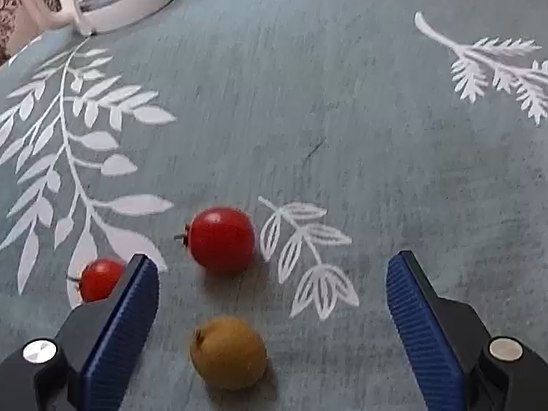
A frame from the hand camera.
Query: Which way would a fan aimed from the brown fruit at (229, 354) at the smaller red fruit at (98, 281) push the air, left or right as seen by the camera?
Result: left
Query: If the gripper were directly over the smaller red fruit at (98, 281) but should be over the larger red fruit at (221, 241), which way should it shift to correct the error, left or right?
Result: right
Query: With y growing downward, would a filter keeping objects whose y is greater than the y of the brown fruit at (229, 354) keep the larger red fruit at (221, 241)?
Result: no
